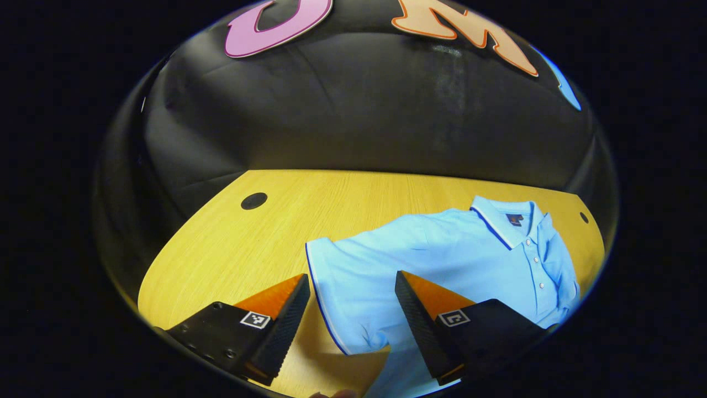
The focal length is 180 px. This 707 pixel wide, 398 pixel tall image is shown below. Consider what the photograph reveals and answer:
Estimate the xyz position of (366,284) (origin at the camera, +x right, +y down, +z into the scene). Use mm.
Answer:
(11, 85, 142)

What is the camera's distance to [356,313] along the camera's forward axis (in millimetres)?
117

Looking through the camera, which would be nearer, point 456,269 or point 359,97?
point 456,269

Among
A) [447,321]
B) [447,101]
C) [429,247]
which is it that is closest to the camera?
[447,321]

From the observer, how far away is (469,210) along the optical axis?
227 millimetres

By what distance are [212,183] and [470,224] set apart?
0.556 meters

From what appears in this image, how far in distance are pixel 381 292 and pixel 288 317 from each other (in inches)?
3.29

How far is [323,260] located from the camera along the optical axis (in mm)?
163

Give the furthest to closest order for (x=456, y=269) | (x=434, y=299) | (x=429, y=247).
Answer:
(x=429, y=247), (x=456, y=269), (x=434, y=299)

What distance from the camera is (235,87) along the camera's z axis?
209 mm

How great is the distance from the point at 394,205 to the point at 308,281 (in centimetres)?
15.4

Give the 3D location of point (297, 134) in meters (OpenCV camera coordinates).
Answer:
(-0.103, -0.140, 0.289)

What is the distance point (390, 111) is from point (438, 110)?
8.3 centimetres

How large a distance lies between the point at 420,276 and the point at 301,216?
162 mm

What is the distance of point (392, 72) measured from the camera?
19.6cm

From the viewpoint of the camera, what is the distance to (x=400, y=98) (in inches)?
8.97

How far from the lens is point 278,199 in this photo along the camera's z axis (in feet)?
0.842

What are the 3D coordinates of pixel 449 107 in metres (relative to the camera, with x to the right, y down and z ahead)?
(0.159, -0.177, 0.222)

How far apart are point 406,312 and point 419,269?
0.061 m

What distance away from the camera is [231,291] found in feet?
0.407

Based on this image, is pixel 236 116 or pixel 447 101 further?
pixel 236 116

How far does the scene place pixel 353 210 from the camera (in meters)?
0.228

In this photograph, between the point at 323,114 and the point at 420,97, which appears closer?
the point at 420,97
